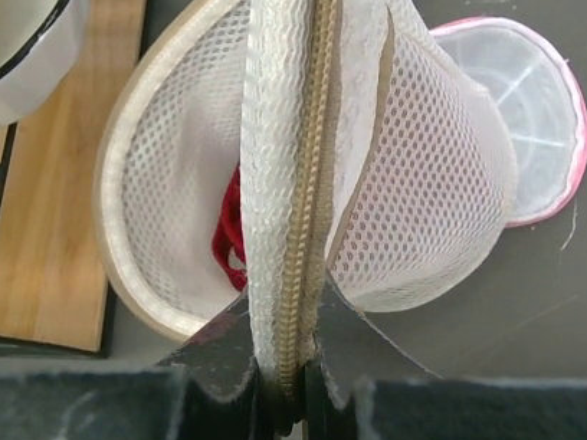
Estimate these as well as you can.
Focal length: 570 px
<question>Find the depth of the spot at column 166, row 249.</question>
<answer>25.8 centimetres</answer>
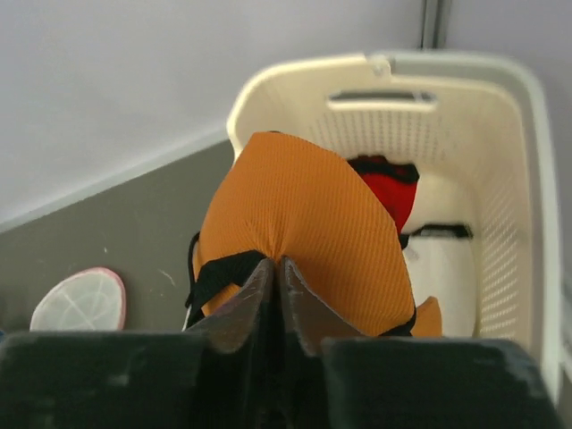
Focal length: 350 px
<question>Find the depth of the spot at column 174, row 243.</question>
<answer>54.3 centimetres</answer>
